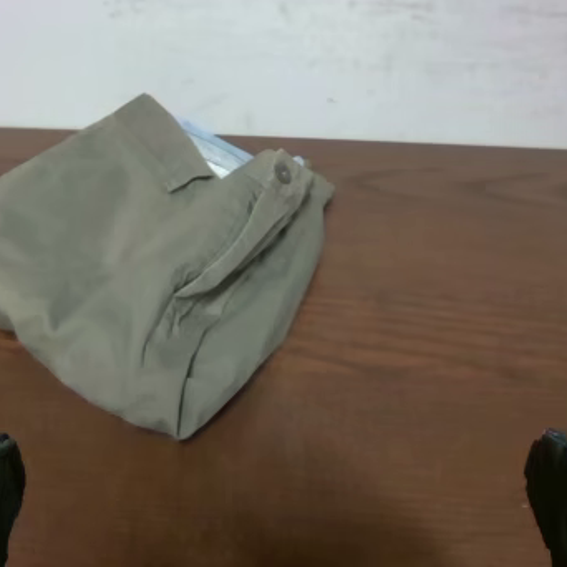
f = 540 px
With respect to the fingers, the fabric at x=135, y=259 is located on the left.
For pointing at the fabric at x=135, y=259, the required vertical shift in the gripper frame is down.
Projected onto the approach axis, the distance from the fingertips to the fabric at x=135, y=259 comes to 0.256 m.
